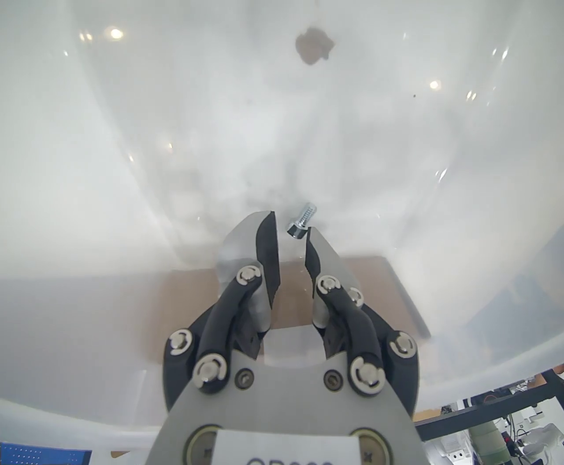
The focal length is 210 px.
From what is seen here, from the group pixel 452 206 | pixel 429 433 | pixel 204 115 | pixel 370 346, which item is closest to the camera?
pixel 370 346

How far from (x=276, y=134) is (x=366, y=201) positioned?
7.1 cm

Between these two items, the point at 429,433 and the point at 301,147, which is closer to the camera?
the point at 301,147

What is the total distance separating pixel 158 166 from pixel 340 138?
0.089 meters

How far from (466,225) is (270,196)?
17.1 centimetres

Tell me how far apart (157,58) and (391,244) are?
18.0cm

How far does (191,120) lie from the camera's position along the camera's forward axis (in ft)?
0.291

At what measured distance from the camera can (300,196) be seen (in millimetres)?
123

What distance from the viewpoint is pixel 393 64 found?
0.083m

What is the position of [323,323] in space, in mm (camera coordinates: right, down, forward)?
(19, 39, 90)

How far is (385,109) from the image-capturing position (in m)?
0.096

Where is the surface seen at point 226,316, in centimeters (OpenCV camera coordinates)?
(-1.9, 3.0, 7.6)

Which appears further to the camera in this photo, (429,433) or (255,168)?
(429,433)

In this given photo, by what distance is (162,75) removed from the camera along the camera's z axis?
7.6 cm

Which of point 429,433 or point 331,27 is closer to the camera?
point 331,27

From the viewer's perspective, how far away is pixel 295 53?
0.254ft

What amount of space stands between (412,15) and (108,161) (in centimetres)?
14.1

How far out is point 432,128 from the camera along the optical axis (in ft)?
0.347

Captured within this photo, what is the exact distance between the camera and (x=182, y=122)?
88 mm

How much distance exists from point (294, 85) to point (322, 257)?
79 millimetres

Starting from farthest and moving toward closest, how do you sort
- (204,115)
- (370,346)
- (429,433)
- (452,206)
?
(429,433)
(452,206)
(204,115)
(370,346)

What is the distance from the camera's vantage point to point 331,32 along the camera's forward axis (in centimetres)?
7.4

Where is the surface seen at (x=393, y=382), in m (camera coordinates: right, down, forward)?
(0.034, 0.045, 0.061)
